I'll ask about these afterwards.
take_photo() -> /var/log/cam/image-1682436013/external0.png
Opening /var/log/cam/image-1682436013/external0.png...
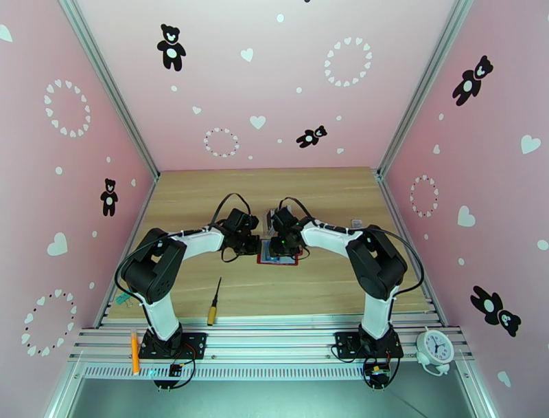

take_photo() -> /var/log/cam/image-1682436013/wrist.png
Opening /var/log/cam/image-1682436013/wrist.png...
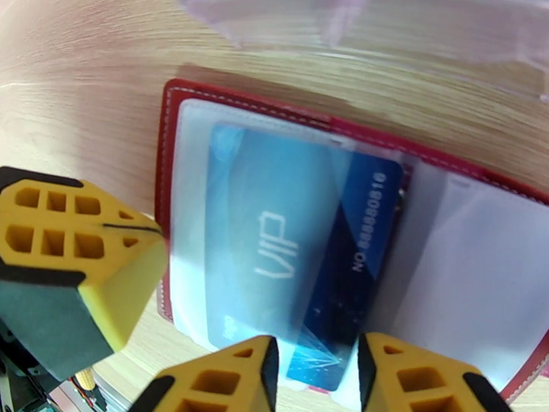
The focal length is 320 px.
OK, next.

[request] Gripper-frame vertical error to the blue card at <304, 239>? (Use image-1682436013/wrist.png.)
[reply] 32 mm up
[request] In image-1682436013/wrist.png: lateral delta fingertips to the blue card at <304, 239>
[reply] 5 mm left
